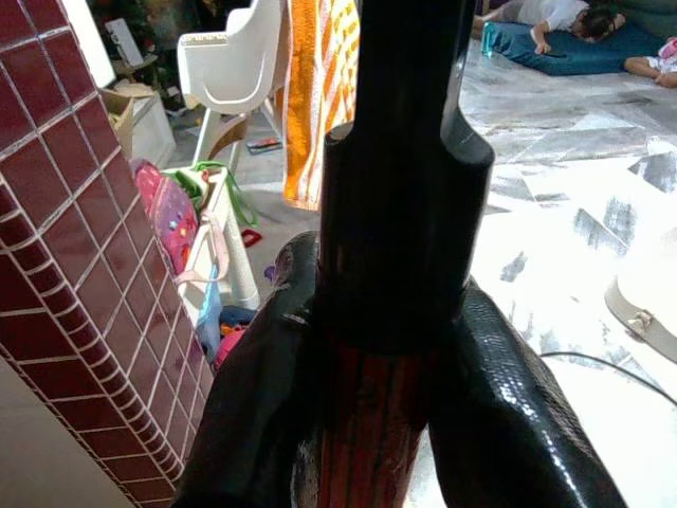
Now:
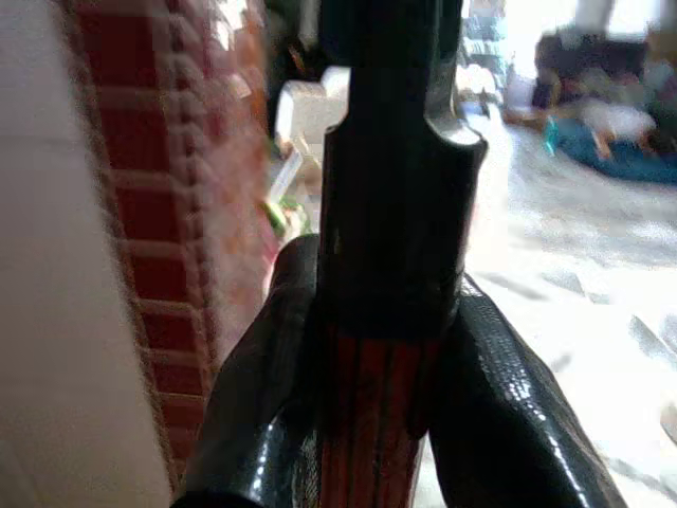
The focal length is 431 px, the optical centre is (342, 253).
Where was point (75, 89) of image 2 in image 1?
out of view
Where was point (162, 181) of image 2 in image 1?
out of view
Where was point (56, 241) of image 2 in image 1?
out of view
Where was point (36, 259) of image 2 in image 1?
out of view
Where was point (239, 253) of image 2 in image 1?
[105, 239]
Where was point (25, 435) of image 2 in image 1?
out of view
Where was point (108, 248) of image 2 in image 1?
out of view
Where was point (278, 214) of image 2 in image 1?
[197, 181]
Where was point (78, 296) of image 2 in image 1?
out of view
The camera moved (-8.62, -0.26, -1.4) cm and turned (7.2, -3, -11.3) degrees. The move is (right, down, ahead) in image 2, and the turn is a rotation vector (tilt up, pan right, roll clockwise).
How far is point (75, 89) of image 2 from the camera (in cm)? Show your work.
Match in image 1: out of view, so can't triangulate
Depth by eye ≈ 24.1 cm
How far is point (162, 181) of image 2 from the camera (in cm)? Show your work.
Match in image 1: out of view, so can't triangulate
Depth by eye ≈ 26.5 cm
